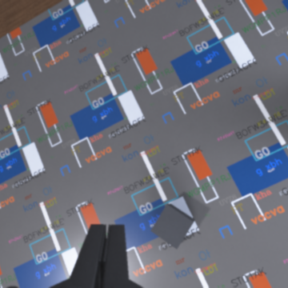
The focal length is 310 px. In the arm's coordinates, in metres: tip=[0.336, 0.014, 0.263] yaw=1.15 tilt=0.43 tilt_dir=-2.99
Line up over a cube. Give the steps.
Cube: pixel (173, 226)
Where the gripper would land: (174, 210)
Offset right in the image ~ -0.002 m
Offset up in the image ~ -0.018 m
Image right, in the arm's axes = (cos(yaw), sin(yaw)) = (cos(1.15), sin(1.15)) = (0.408, 0.913)
Image up, in the arm's axes = (-sin(yaw), cos(yaw)) = (-0.913, 0.408)
Move = offset right * image right + offset up * image up = -0.002 * (0.408, 0.913) + (-0.018) * (-0.913, 0.408) = (0.016, -0.009) m
Target = tip + move = (0.336, 0.014) + (0.016, -0.009) = (0.352, 0.005) m
Length of the move = sqrt(0.016**2 + (-0.009)**2) = 0.018 m
Already lined up (within 0.02 m)? 0.018 < 0.02, so yes
